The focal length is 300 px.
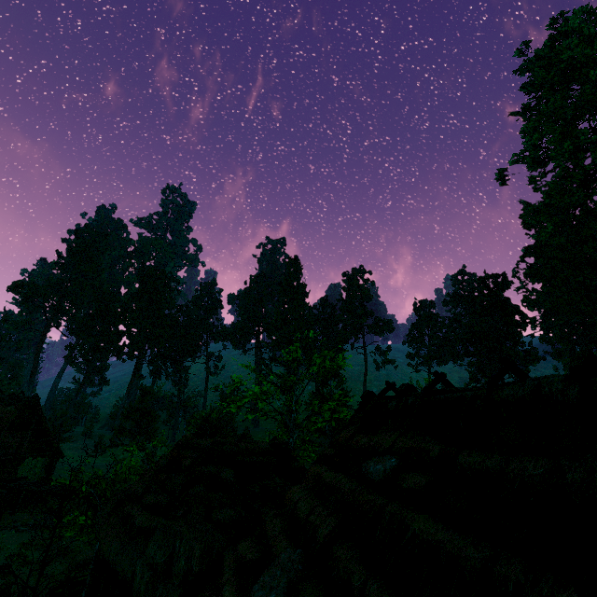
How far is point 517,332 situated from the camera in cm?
3859

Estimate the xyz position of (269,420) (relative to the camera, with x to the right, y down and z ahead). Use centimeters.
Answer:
(-601, 2489, 6103)

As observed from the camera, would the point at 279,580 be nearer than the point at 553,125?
Yes

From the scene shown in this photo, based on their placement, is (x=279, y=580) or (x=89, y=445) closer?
(x=279, y=580)

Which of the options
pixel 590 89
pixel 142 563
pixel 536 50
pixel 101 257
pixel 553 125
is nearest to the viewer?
pixel 142 563

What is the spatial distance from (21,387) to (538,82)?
9476cm

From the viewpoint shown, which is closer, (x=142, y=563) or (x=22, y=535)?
(x=142, y=563)

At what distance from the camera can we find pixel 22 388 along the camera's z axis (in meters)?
61.8

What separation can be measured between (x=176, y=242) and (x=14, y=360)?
4064cm

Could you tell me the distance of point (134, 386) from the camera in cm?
6228

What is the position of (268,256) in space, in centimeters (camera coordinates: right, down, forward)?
(-726, -1017, 7150)

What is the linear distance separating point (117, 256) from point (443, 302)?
69.3m

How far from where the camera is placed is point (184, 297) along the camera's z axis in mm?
75562

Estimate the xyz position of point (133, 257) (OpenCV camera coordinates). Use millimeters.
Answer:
(-36162, -8912, 65562)

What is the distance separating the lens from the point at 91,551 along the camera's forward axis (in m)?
16.4

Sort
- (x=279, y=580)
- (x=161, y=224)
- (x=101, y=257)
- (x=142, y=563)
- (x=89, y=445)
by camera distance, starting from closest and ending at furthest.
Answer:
(x=279, y=580) → (x=142, y=563) → (x=89, y=445) → (x=101, y=257) → (x=161, y=224)

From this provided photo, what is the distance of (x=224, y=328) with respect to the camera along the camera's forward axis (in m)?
56.3

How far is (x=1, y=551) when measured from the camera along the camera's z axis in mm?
15312

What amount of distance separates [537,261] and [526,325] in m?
8.19

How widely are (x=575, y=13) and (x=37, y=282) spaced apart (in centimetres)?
10738

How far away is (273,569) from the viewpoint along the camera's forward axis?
475 cm

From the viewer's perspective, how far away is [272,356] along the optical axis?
54.0 meters

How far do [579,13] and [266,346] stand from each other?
62.1 metres
